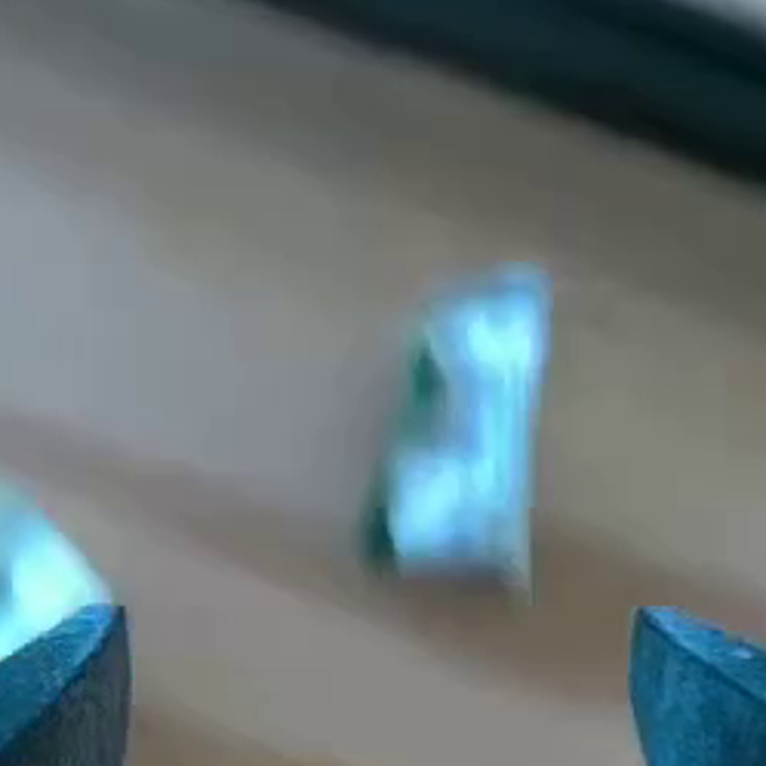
To pick up the stray sachet at (450, 502), how wide is it across? Tell me briefly. Best guess: 2.3 cm.
Let me know the depth of the stray sachet at (450, 502). Answer in a sentence. The stray sachet at (450, 502) sits about 17.2 cm away.
How long is the stray sachet at (450, 502)? Tell me briefly. Best guess, 5.2 cm.
